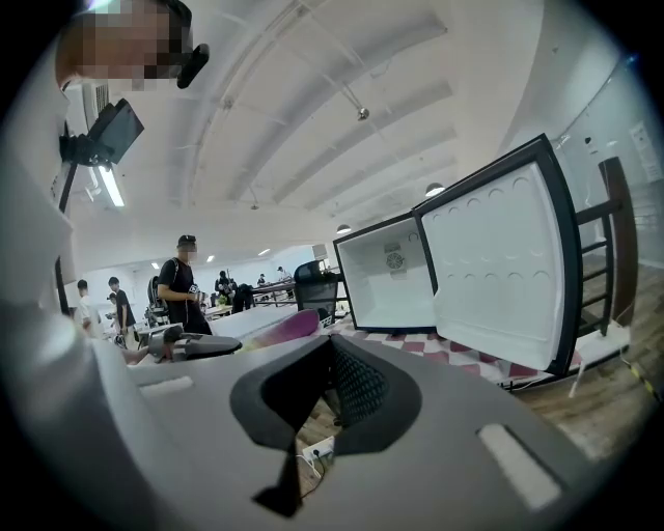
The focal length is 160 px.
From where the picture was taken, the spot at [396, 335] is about 61.6 cm away.
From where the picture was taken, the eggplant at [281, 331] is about 22.6 cm away.
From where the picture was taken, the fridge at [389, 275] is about 83.2 cm away.
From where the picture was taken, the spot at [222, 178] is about 303.5 cm away.
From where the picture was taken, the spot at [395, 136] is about 295.9 cm away.
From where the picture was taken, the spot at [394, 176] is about 440.4 cm away.
